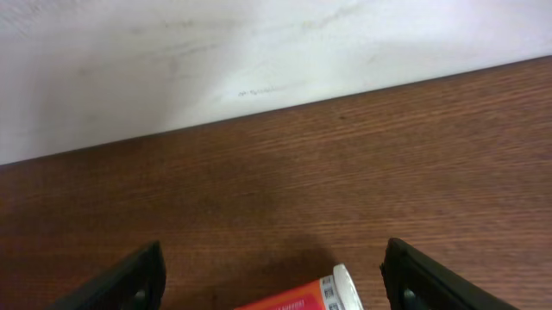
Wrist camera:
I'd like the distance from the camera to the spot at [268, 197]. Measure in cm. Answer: 19.1
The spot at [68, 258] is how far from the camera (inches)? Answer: 8.7
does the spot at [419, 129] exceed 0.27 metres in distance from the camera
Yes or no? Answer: no
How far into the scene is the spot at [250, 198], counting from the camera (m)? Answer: 0.195
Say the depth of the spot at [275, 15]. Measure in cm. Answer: 13.5
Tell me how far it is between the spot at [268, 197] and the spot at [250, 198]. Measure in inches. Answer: 0.5
